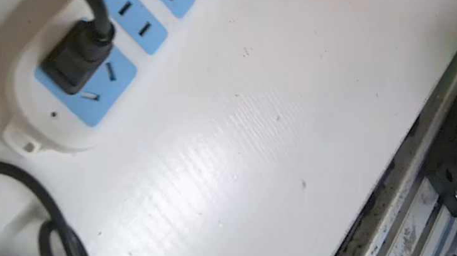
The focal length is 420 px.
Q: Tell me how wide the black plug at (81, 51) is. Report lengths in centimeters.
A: Maybe 1.8 centimeters.
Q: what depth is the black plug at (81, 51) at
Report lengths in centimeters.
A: It's 16.7 centimeters away.
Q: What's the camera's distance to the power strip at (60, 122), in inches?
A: Depth: 6.8 inches.
